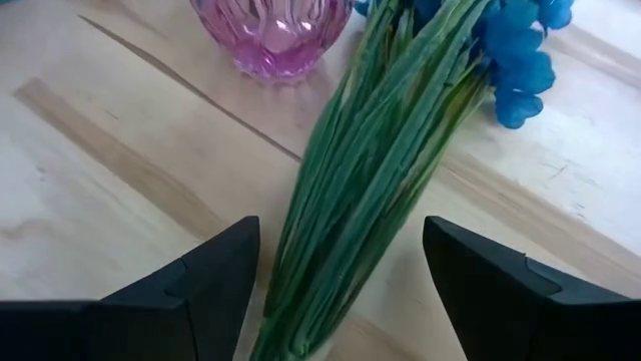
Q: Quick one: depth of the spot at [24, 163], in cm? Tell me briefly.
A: The camera is separated from the spot at [24, 163] by 12.2 cm.
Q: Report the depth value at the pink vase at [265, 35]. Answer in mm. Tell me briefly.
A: The distance between the lens and the pink vase at [265, 35] is 109 mm.
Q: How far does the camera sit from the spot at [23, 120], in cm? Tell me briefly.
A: The distance from the camera to the spot at [23, 120] is 12.9 cm.
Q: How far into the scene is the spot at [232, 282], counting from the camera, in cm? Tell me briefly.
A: The camera is separated from the spot at [232, 282] by 8.0 cm.
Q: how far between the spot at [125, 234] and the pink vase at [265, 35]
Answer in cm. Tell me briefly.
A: From the spot at [125, 234] to the pink vase at [265, 35] it is 8.5 cm.
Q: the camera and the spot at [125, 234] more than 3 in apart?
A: yes
